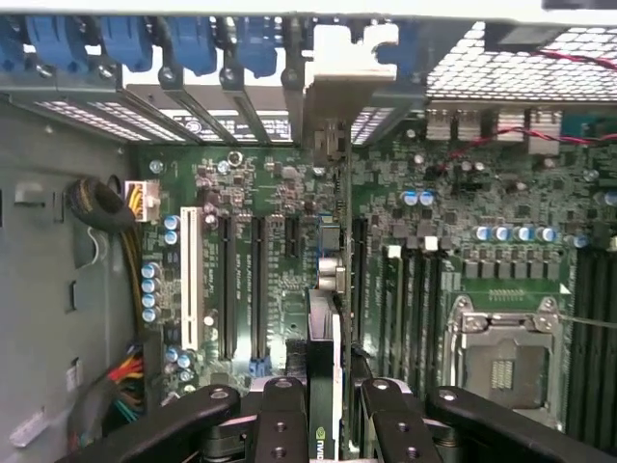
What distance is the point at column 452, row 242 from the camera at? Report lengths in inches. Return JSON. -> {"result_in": 9.3}
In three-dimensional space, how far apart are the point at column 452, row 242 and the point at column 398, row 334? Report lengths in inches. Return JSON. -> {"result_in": 2.6}
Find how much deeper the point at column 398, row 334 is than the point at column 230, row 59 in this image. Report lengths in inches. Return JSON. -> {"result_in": 4.7}
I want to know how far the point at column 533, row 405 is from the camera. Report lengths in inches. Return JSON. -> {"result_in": 9.5}
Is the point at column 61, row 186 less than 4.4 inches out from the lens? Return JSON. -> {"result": false}
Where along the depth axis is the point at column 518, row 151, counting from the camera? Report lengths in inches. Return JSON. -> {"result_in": 9.0}
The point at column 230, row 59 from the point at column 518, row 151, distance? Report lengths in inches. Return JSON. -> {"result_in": 7.4}
